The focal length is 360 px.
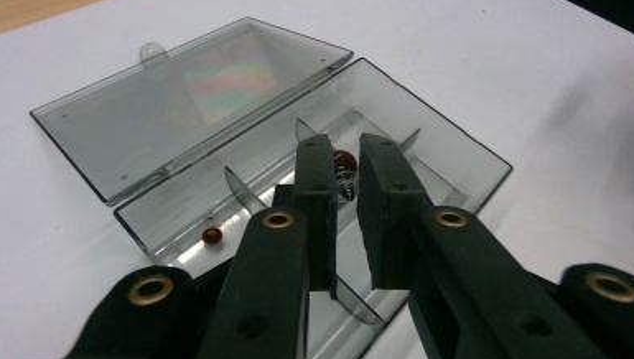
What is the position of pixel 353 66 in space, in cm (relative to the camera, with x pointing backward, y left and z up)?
(-24.9, -2.5, 7.8)

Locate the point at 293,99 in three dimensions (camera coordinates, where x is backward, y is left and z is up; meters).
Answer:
(-0.223, 0.014, 0.050)

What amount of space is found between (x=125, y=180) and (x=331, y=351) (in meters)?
0.159

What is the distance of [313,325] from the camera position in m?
0.190

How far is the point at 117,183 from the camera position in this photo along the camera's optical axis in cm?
22.0

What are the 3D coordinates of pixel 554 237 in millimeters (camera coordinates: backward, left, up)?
(-244, -164, -40)

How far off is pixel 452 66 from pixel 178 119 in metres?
0.247

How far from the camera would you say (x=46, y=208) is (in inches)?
8.20

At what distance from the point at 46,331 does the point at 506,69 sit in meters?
0.400

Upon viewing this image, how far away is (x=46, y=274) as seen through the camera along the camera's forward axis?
188mm

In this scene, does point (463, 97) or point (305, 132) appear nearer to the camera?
point (305, 132)

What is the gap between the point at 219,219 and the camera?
21.6cm

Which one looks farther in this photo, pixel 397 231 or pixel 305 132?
pixel 305 132

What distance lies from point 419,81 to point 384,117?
76 millimetres

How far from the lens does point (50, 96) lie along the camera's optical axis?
254mm

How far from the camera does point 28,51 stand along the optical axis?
274 mm

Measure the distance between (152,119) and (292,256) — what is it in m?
0.221

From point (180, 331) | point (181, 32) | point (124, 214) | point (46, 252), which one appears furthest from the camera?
point (181, 32)

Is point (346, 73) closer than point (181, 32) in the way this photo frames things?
Yes

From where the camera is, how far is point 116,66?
27.8 centimetres

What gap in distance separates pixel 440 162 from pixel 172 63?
220 millimetres

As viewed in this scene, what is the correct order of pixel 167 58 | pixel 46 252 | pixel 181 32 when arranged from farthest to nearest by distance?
pixel 181 32 > pixel 167 58 > pixel 46 252

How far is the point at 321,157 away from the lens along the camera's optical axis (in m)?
0.100
